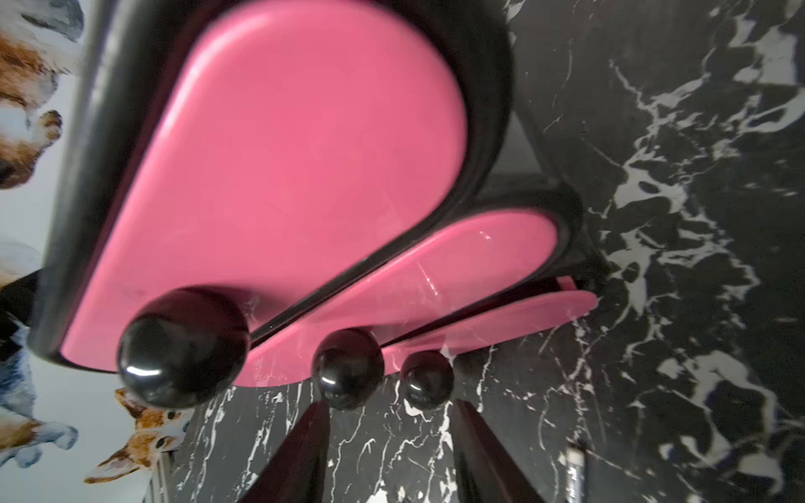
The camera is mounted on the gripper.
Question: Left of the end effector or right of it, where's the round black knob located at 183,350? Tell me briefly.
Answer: Confirmed: left.

